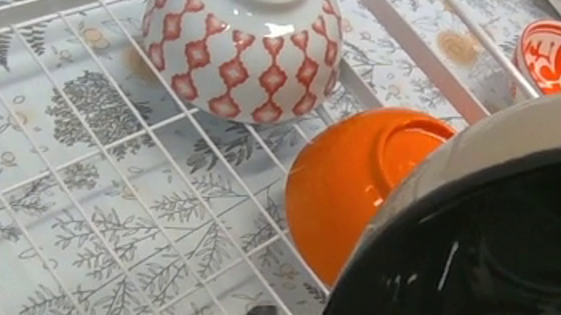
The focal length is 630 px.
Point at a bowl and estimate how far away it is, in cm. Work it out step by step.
Location: (242, 16)
Opposite edges: (143, 28), (341, 28)
Span in the image = 341 - 143 = 198 px
Physical span ≈ 10.8 cm
Distance = focal length · physical span / span in the image = 630 · 10.8 / 198 = 34.4 cm
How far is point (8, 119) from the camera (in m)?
0.343
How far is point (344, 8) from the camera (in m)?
0.502
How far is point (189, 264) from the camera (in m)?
0.346
